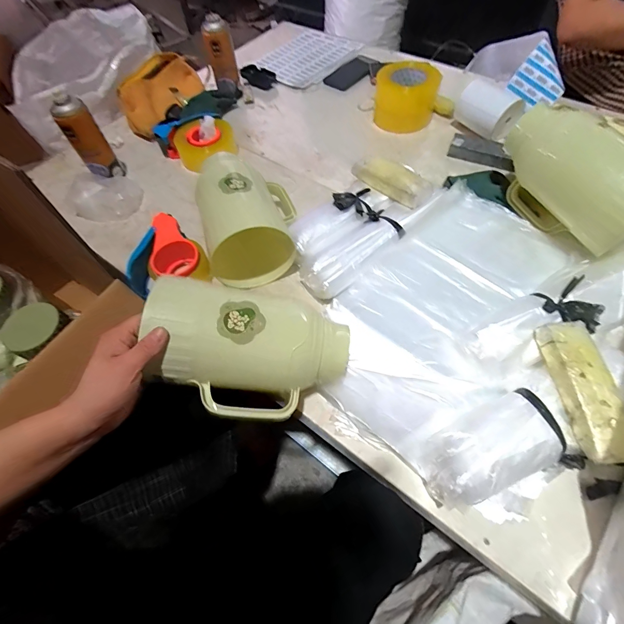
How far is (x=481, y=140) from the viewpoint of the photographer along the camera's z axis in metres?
0.730

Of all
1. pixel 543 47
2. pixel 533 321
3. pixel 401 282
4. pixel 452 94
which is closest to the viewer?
pixel 533 321

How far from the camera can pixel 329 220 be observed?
1.996 feet

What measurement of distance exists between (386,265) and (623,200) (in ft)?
1.110

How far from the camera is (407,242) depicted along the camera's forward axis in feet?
1.954

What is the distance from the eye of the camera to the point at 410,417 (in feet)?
1.503

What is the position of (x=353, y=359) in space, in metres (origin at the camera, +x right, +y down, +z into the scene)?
(0.061, 0.071, 0.515)

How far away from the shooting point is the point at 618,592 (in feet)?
1.146

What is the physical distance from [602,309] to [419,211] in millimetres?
306

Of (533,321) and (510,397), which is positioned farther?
(533,321)

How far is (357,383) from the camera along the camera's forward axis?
495 mm

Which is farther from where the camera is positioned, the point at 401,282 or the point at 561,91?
the point at 561,91

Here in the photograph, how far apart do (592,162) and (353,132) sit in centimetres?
47.8

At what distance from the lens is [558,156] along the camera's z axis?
0.542 metres

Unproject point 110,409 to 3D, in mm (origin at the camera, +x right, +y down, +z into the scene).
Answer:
(-201, 97, 345)

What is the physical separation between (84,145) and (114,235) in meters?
0.209

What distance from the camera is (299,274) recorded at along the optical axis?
61.5 centimetres

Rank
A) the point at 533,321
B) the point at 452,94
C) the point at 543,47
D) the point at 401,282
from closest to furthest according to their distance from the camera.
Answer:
the point at 533,321 < the point at 401,282 < the point at 543,47 < the point at 452,94

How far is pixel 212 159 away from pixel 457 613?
30.85 inches

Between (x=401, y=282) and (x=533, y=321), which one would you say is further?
(x=401, y=282)

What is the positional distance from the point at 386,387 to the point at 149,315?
32.2cm

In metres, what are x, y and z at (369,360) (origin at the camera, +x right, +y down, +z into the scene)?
(0.086, 0.072, 0.513)

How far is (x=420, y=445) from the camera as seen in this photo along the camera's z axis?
1.382 feet
